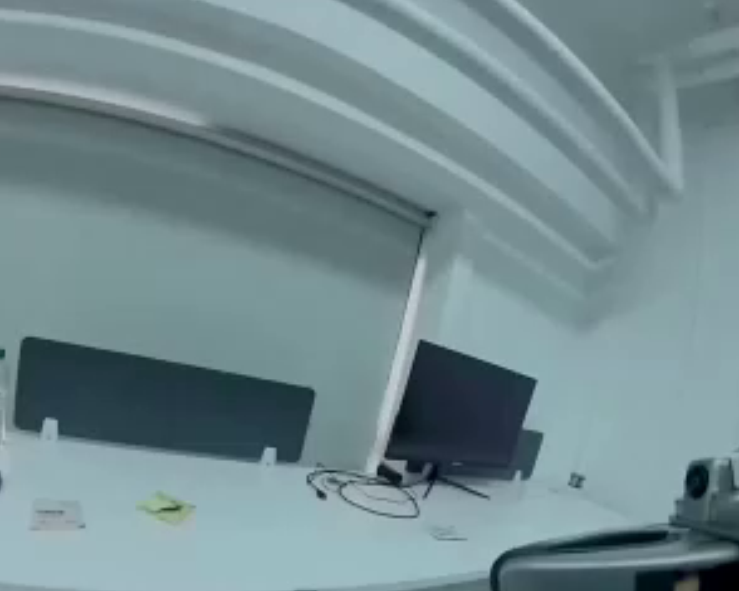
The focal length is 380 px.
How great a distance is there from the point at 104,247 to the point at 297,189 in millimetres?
681

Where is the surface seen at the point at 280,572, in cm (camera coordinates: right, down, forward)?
(-13.2, 42.2, 46.9)

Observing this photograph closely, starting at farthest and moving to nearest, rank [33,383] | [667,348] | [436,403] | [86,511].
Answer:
[667,348], [436,403], [33,383], [86,511]

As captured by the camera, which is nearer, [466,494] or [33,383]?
[33,383]

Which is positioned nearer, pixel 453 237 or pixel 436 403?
pixel 436 403

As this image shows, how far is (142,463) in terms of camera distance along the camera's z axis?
2.384ft

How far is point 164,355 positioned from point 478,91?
146.8cm

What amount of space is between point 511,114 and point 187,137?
1205 millimetres

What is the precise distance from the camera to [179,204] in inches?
46.27

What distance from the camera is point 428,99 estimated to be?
1307mm

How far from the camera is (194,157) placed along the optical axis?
1.213 m

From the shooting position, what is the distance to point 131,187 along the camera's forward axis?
110.3cm

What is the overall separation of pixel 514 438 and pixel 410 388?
1.876ft

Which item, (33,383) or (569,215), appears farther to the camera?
(569,215)

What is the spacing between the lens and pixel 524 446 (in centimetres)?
160.0

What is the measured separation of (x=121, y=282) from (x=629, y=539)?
1.294 m

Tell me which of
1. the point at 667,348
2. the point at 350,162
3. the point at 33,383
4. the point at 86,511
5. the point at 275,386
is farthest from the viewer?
the point at 667,348

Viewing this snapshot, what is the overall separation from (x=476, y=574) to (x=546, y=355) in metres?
1.334

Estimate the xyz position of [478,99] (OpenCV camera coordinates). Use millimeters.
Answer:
(411, -746, 1442)

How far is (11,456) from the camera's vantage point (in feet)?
1.754

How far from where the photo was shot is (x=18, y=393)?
2.166 feet

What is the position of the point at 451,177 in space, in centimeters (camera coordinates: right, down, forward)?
(30.7, -45.0, 148.7)

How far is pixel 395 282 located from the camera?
1573 millimetres
